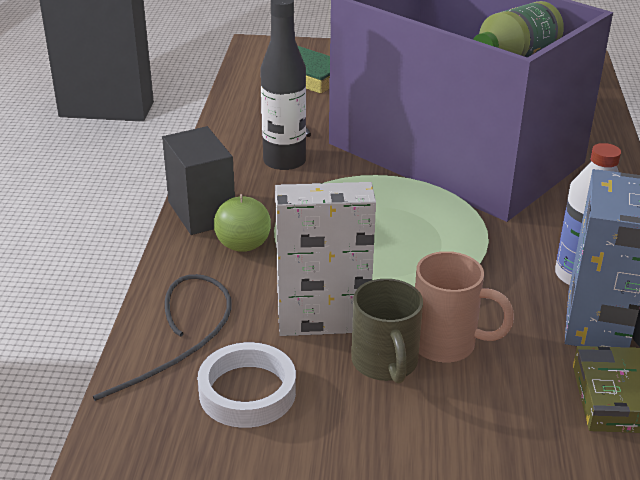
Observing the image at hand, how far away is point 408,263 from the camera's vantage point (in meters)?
1.158

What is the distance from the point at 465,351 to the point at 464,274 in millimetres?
81

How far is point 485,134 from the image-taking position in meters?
1.201

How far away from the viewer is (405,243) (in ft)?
3.910

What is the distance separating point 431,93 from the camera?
1231 mm

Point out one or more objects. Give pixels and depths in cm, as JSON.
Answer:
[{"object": "mug", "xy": [386, 337], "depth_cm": 96.6}]

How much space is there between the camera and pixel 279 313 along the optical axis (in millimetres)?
1036

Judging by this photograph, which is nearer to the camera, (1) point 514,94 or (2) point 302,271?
(2) point 302,271

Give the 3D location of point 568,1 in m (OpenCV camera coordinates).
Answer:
(0.322, -0.309, 1.265)

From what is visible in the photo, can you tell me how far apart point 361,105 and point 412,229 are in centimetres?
20.9

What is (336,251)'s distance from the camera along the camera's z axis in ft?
3.263

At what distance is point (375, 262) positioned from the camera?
1.159m

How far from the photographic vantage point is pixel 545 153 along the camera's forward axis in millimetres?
1247

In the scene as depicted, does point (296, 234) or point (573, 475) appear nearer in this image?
point (573, 475)

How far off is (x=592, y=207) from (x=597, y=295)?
3.82 inches

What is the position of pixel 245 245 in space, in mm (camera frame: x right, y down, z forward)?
(-88, 7, 1154)

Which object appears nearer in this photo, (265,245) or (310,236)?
(310,236)

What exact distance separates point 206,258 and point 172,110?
6.264 ft
